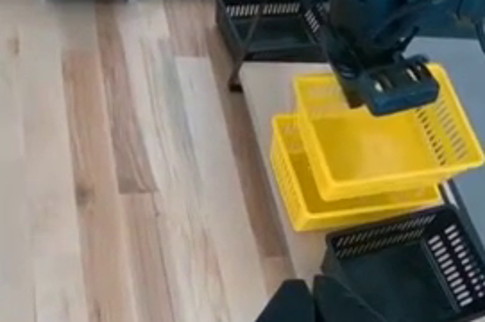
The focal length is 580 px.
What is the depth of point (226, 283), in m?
0.573
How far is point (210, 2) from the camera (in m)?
0.761
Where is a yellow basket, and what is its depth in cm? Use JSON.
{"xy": [399, 151], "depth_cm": 57.9}
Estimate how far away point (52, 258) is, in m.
0.535
